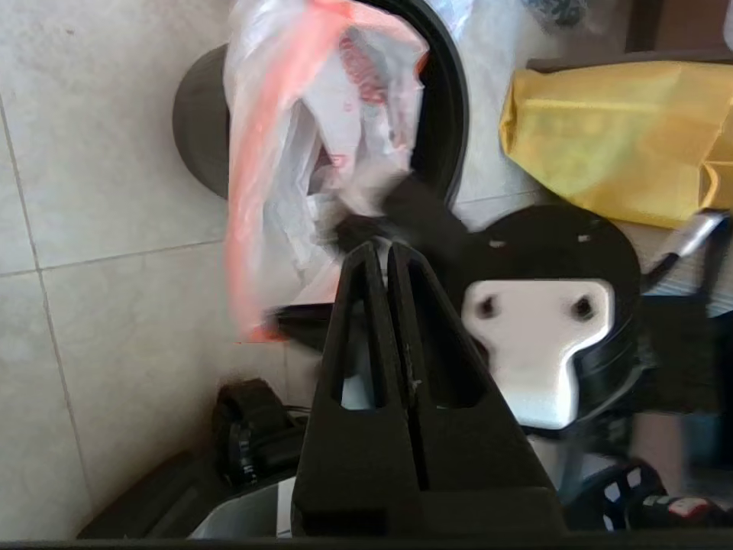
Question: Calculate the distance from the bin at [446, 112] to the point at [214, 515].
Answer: The distance is about 458 mm.

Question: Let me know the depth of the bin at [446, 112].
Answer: 495 mm, roughly.

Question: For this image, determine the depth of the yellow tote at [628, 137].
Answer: 803 mm, roughly.

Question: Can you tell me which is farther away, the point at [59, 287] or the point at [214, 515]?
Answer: It's the point at [59, 287].

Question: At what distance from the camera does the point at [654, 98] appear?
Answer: Close to 744 mm.

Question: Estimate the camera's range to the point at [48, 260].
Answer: Roughly 555 mm.

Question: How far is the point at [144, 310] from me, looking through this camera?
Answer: Maybe 633 mm.

